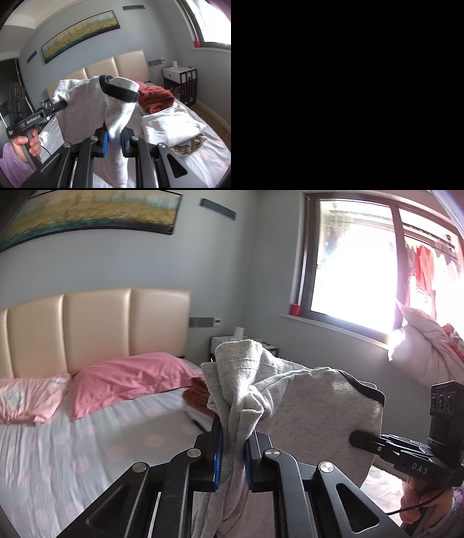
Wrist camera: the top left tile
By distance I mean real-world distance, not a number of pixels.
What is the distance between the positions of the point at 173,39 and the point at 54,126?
2351 millimetres

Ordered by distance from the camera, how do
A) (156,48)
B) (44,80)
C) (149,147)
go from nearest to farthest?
(149,147) < (156,48) < (44,80)

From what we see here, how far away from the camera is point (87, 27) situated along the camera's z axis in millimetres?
1045

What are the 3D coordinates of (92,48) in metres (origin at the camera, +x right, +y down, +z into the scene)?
(-0.342, -0.770, 1.200)

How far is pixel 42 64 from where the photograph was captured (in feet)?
4.045

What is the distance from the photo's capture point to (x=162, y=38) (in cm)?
113.3

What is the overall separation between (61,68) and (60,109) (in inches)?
57.59

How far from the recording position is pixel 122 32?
1117 millimetres

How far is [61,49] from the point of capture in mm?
1160

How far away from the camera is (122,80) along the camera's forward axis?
9.4cm

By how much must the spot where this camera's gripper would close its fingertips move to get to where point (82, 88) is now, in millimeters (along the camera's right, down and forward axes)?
(-64, -54, 34)

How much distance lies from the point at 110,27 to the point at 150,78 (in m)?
1.039

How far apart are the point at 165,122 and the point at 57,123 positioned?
1.239 m

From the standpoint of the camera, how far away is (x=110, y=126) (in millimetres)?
91

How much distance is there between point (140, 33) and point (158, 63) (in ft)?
1.952

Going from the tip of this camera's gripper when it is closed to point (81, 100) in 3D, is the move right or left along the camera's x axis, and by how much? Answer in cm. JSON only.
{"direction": "left", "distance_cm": 6.2}

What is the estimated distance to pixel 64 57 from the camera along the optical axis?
4.027 feet

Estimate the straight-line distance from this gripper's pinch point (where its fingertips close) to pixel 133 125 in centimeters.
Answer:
51.4

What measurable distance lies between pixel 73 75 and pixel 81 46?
482 mm

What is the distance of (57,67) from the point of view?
50.41 inches

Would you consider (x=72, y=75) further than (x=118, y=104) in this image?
Yes

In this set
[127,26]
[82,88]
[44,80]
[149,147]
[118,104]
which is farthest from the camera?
[44,80]

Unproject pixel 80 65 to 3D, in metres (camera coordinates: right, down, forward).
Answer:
(-0.546, -0.509, 1.292)

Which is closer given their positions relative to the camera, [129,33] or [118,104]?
[118,104]

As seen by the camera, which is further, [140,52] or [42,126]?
[42,126]

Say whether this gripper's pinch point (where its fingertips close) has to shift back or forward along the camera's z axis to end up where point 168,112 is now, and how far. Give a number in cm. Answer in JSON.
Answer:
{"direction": "forward", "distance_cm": 23.3}

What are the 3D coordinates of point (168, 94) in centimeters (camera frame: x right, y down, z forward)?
(33.6, -2.1, 47.9)
